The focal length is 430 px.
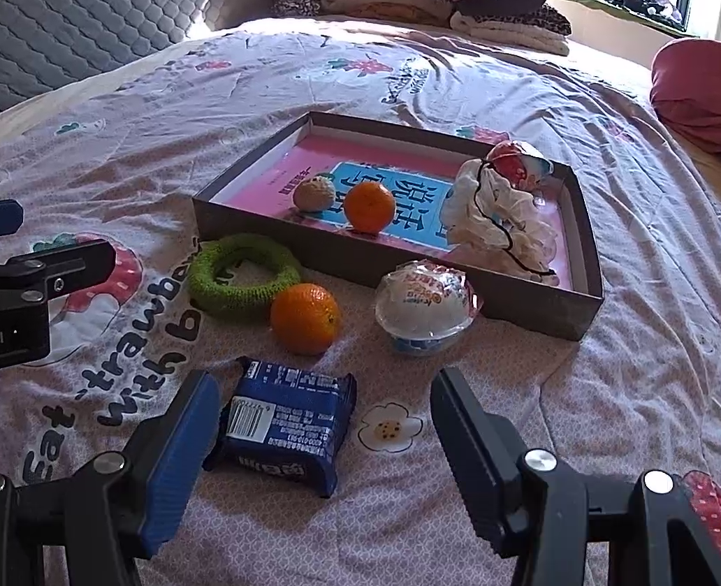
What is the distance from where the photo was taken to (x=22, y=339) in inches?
3.59

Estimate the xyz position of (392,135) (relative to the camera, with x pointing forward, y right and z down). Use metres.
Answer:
(0.445, 0.037, -0.171)

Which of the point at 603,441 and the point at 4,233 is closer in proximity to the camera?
the point at 4,233

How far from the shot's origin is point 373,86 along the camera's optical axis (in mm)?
601

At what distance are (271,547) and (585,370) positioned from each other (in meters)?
0.208

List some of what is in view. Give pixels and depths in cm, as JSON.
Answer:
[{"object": "brownish ball", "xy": [314, 194], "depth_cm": 32.9}, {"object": "wrapped white cup", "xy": [426, 307], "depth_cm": 20.9}, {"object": "blue snack packet", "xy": [282, 422], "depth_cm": 18.9}, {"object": "tray", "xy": [332, 246], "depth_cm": 28.0}, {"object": "white netted puff", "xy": [507, 216], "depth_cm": 29.5}, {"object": "loose orange", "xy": [305, 317], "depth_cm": 22.7}]

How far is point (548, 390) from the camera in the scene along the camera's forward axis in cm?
23.2

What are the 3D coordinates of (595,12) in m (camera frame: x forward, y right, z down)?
(2.000, 1.555, -1.743)

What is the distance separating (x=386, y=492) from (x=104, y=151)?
457 millimetres

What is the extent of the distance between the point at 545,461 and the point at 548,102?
2.311 ft

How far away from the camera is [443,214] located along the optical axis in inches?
11.44

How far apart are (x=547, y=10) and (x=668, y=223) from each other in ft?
3.442

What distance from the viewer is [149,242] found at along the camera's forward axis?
31.5cm

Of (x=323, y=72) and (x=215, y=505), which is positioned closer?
(x=215, y=505)

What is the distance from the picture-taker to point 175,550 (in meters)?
0.153

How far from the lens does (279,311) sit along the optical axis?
0.756ft

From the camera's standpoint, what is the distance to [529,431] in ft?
0.699

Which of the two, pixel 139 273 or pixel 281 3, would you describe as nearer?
pixel 139 273
